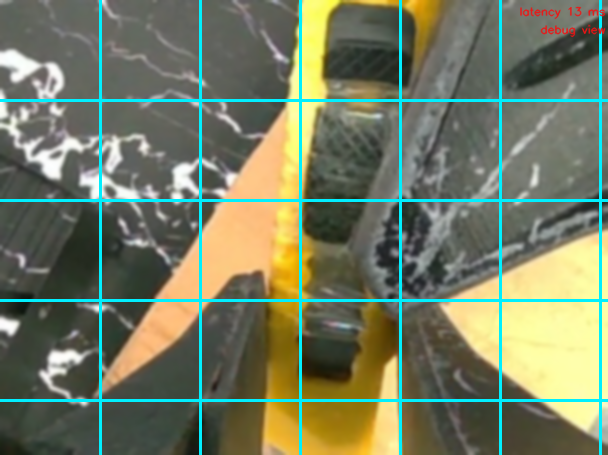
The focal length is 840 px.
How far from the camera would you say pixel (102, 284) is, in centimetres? About 49.6 centimetres
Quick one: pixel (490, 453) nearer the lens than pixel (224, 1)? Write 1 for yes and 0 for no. 1
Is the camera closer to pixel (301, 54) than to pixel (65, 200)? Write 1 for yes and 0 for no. 1
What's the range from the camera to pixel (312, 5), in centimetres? About 13.8 centimetres
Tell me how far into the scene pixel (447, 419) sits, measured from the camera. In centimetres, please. About 9.0 centimetres
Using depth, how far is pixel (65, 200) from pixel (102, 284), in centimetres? About 5.7 centimetres
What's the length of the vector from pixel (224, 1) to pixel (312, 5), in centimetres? About 39.1 centimetres
